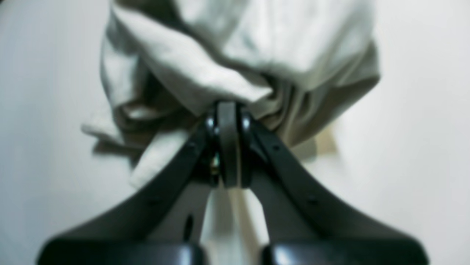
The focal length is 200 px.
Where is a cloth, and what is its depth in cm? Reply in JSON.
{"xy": [278, 55], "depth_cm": 8.0}
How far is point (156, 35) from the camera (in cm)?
9.1
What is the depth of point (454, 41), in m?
0.168
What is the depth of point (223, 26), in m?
0.083
